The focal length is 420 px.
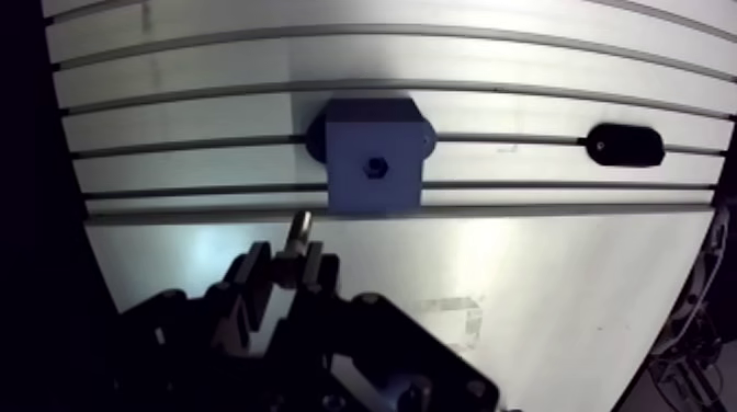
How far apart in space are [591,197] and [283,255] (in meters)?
0.385

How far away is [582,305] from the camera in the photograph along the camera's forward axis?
1.611 ft

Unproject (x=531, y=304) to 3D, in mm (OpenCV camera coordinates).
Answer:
(207, 107, 484)

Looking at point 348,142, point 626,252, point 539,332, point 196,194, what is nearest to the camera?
point 348,142

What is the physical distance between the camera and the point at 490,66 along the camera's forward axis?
1.146 feet

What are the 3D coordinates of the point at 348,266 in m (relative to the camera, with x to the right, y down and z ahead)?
(-0.017, 0.052, 0.444)

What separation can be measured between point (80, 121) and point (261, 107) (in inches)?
7.90

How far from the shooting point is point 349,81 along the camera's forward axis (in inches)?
14.11

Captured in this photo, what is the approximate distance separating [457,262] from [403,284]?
6.5cm

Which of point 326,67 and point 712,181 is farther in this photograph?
point 712,181

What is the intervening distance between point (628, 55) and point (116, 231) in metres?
0.579

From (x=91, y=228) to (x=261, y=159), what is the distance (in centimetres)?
22.3

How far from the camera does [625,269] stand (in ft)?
1.521

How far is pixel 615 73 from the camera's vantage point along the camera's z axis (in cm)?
35.0

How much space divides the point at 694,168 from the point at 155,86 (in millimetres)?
618

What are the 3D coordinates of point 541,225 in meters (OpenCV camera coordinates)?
(0.190, 0.008, 0.425)

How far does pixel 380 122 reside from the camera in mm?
307

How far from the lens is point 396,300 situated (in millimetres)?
471

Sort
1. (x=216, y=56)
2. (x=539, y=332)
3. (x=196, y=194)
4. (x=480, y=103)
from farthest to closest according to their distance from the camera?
1. (x=539, y=332)
2. (x=196, y=194)
3. (x=480, y=103)
4. (x=216, y=56)

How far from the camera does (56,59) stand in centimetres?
31.8

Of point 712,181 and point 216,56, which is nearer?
point 216,56

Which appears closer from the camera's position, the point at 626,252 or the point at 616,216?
the point at 616,216

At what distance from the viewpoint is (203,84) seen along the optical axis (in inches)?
13.67
